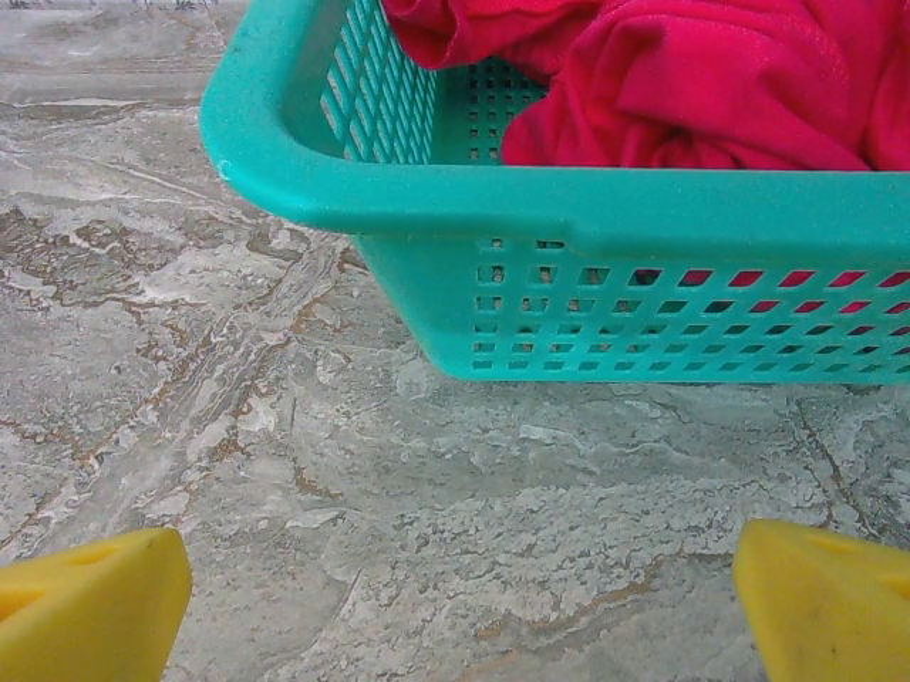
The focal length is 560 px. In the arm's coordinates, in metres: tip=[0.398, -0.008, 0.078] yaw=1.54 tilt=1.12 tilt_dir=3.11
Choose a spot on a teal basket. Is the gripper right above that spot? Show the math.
Teal basket: at (522, 273)
Going straight down, the gripper lands at: (463, 631)
Offset right in the image ≈ 0.013 m
Offset up in the image ≈ 0.049 m
Image right, in the arm's axes = (cos(yaw), sin(yaw)) = (cos(1.54), sin(1.54)) = (0.031, 1.000)
Image up, in the arm's axes = (-sin(yaw), cos(yaw)) = (-1.000, 0.031)
Move = offset right × image right + offset up × image up = 0.013 × (0.031, 1.000) + 0.049 × (-1.000, 0.031) = (-0.049, 0.015) m
Target = tip + move = (0.398, -0.008) + (-0.049, 0.015) = (0.349, 0.007) m
Length of the move = √((-0.049)² + 0.015²) = 0.051 m
Lined up (within 0.02 m)? 0.051 ≥ 0.02, so no
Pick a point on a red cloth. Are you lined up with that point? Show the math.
Red cloth: at (680, 84)
Going straight down, the gripper lands at: (463, 631)
Offset right in the image ≈ 0.064 m
Offset up in the image ≈ 0.124 m
Image right, in the arm's axes = (cos(yaw), sin(yaw)) = (cos(1.54), sin(1.54)) = (0.031, 1.000)
Image up, in the arm's axes = (-sin(yaw), cos(yaw)) = (-1.000, 0.031)
Move = offset right × image right + offset up × image up = 0.064 × (0.031, 1.000) + 0.124 × (-1.000, 0.031) = (-0.122, 0.068) m
Target = tip + move = (0.398, -0.008) + (-0.122, 0.068) = (0.276, 0.060) m
Length of the move = √((-0.122)² + 0.068²) = 0.140 m
Lined up (within 0.02 m)? 0.140 ≥ 0.02, so no
